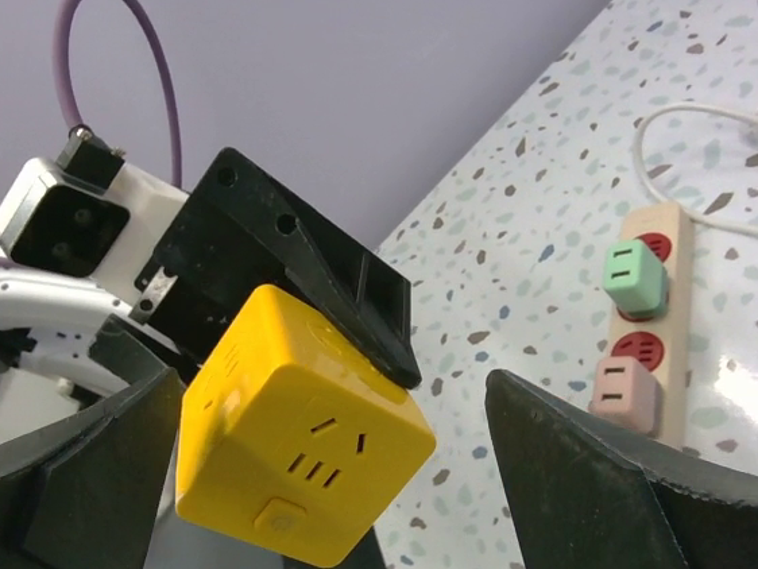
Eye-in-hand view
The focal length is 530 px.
Is the beige power strip at pixel (644, 324) to the gripper's left or to its right?
Right.
Tell me the along-axis distance from the gripper's tips to the beige power strip at pixel (644, 324).
16.4 cm.
How far left or right of the fingertips is the cube at pixel (300, 445)?
Left 0.9 cm.
Tell me the distance between the camera and the cube at pixel (300, 445).
14.4 cm.
